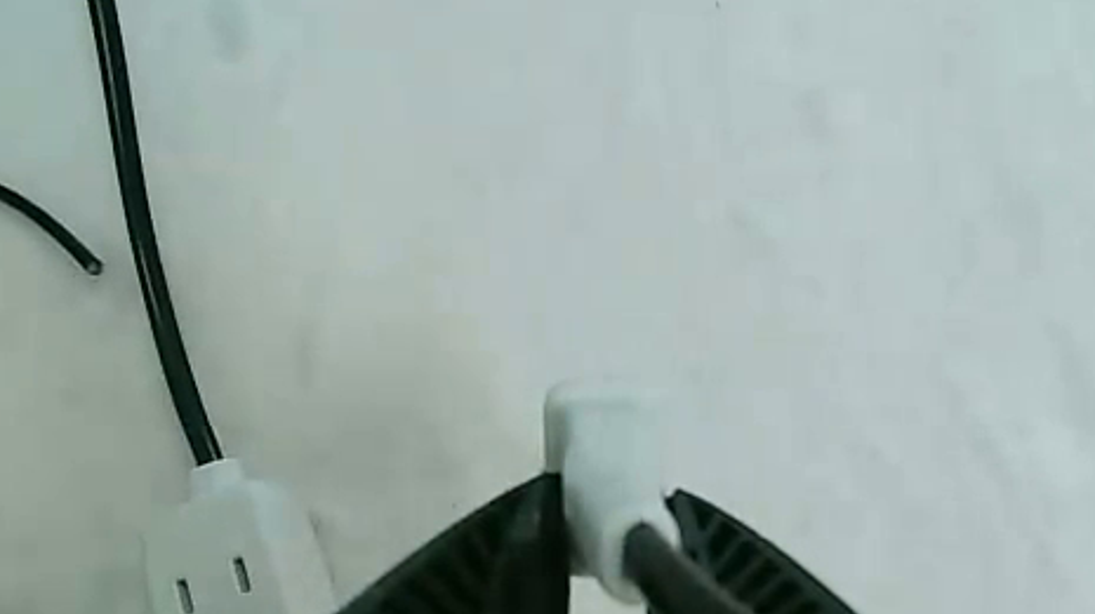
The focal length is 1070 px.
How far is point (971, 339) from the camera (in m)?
0.21
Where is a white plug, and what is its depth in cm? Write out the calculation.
Location: (601, 450)
Edges: (564, 501), (663, 482)
Apparent size = √((663 − 564)² + (501 − 482)²) = 101 px
Real size ≈ 1.3 cm
Depth = focal length × real size ÷ apparent size = 1070 × 1.3 ÷ 101 = 13.8 cm
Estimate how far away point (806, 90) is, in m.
0.22
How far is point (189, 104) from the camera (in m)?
0.24
